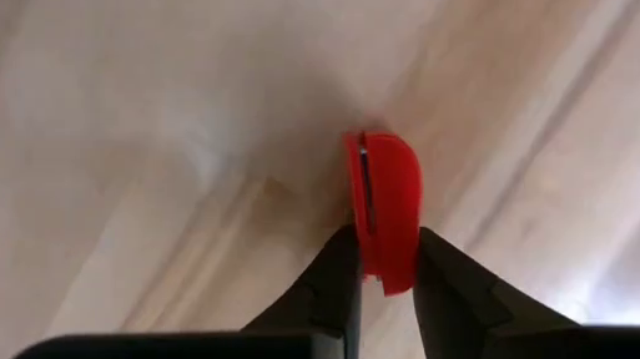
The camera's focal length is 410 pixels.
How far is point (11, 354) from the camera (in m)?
0.105
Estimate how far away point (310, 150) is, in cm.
10.6
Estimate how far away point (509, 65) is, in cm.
10.9
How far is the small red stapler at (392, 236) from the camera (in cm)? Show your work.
True size: about 3.9 cm
Opposite edges: (380, 131), (399, 294)
Size in pixels = sqrt((399 - 380)^2 + (294 - 131)^2) = 164 px
Distance from the camera = focal length * true size / size in pixels = 410 * 3.9 / 164 = 9.8 cm
